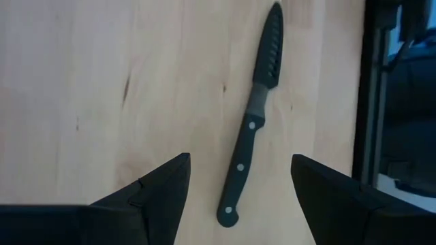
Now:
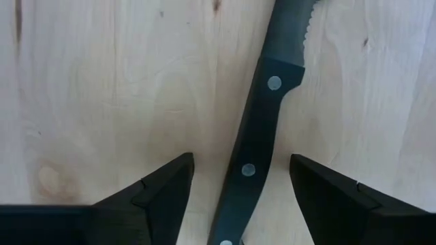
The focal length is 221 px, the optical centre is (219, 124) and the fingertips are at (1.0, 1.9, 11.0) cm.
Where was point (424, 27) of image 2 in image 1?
[315, 103]
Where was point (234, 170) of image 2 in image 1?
[231, 168]
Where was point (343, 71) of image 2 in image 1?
[282, 121]
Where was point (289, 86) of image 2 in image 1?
[258, 127]
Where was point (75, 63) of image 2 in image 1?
[153, 111]
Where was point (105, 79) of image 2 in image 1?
[167, 119]
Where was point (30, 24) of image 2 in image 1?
[132, 93]
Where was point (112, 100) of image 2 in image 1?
[170, 130]
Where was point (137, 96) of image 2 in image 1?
[184, 128]
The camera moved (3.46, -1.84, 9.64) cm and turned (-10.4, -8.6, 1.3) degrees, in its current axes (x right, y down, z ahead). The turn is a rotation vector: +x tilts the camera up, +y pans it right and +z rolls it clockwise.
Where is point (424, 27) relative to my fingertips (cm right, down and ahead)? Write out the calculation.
Same point in image 1: (315, 103)
Lens distortion: small
Corrected for the turn = (315, 103) rotated by (10.4, 8.6, -1.3) degrees = (361, 55)
Parallax in x = 361 - 424 = -63 px
Pixels from centre = 361 - 219 = 142 px
Depth = (focal length × move right - pixels from centre × move ahead) / parallax = (221 × 3.46 - 142 × 9.64) / (-63) = (764.66 - 1368.88) / (-63) = -604.22 / (-63) = 9.6 cm
Right of the camera = (x - centre x) × depth / focal length = (424 - 219) × 9.6 / 221 = 8.9 cm
Down from the camera = (y - centre y) × depth / focal length = (27 - 124) × 9.6 / 221 = -4.2 cm
Offset = (right, down, depth) - fingertips = (8.9, -4.2, 9.6) - (1.0, 1.9, 11.0) = (7.9, -6.1, -1.4) cm
Between the fingers? no
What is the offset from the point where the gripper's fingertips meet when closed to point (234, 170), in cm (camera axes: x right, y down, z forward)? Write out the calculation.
Same point in image 1: (231, 168)
Lens distortion: small
Corrected for the turn = (231, 168) rotated by (10.4, 8.6, -1.3) degrees = (265, 127)
Parallax in y = 127 - 170 = -43 px
Pixels from centre = 127 - 124 = 3 px
Depth = (focal length × move down - pixels from centre × move ahead) / parallax = (221 × (-1.84) - 3 × 9.64) / (-43) = (-406.64 - 28.92) / (-43) = -435.56 / (-43) = 10.1 cm
Right of the camera = (x - centre x) × depth / focal length = (234 - 219) × 10.1 / 221 = 0.7 cm
Down from the camera = (y - centre y) × depth / focal length = (170 - 124) × 10.1 / 221 = 2.1 cm
Offset = (right, down, depth) - fingertips = (0.7, 2.1, 10.1) - (1.0, 1.9, 11.0) = (-0.3, 0.2, -0.9) cm
Between the fingers? yes
